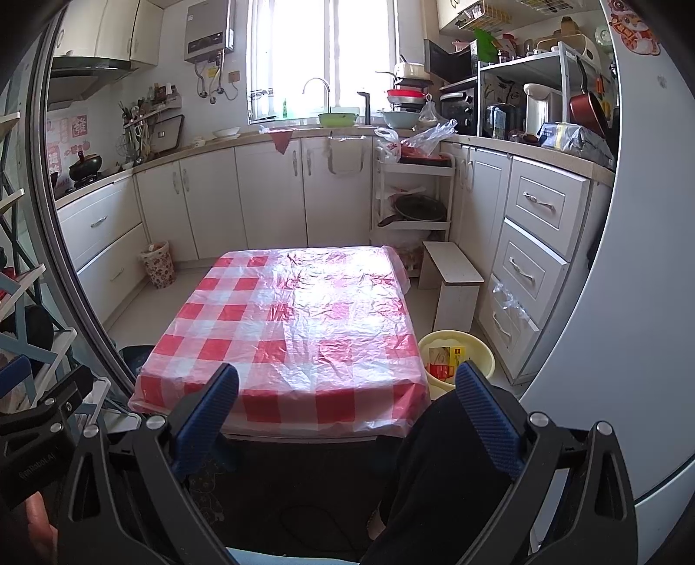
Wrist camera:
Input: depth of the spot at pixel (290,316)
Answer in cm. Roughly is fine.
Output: Approximately 51cm.
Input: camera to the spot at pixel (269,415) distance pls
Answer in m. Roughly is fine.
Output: Approximately 0.36m.
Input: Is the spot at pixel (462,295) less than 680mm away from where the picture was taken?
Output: No.
